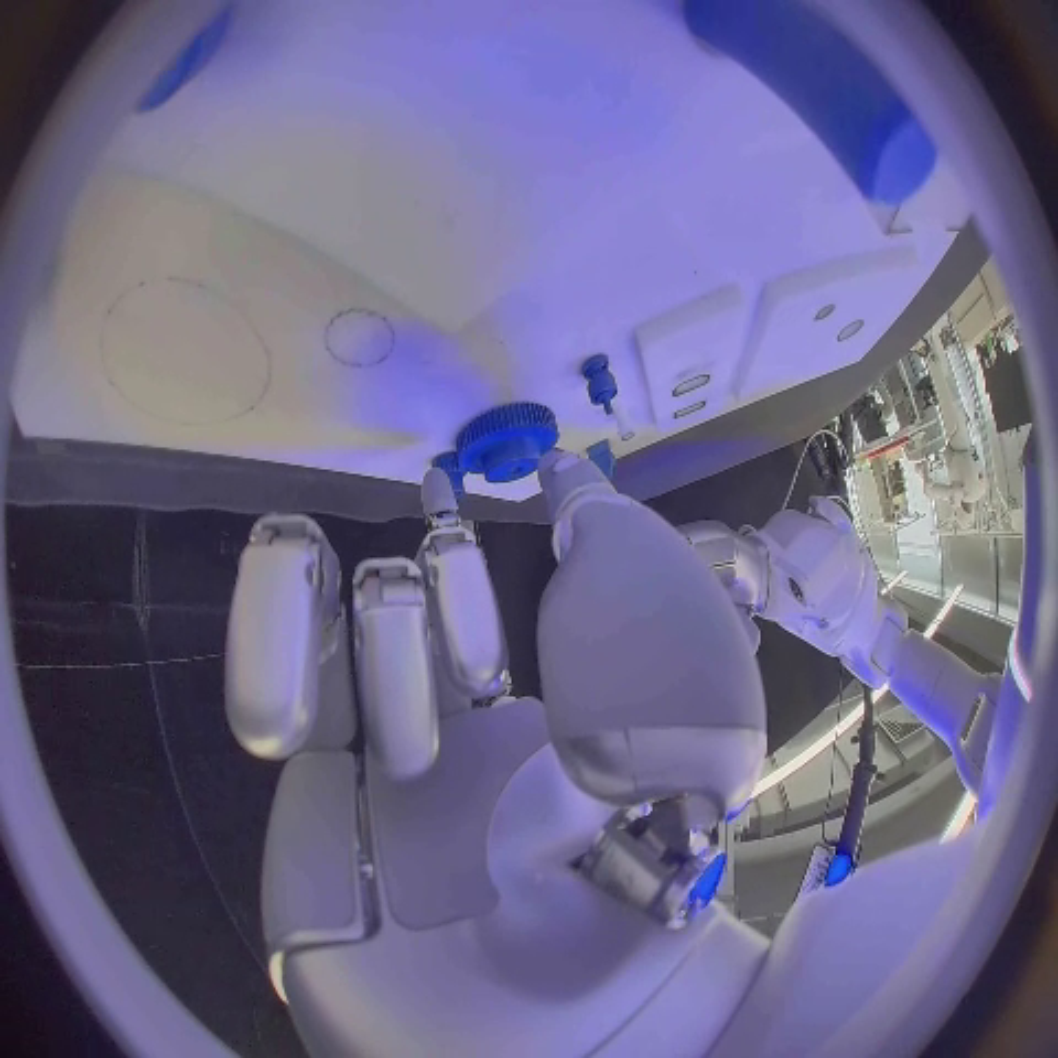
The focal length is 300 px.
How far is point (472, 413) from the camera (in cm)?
14.5
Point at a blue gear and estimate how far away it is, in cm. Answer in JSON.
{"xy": [508, 441], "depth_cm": 15.2}
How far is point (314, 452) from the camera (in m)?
0.128
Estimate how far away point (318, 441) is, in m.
0.122
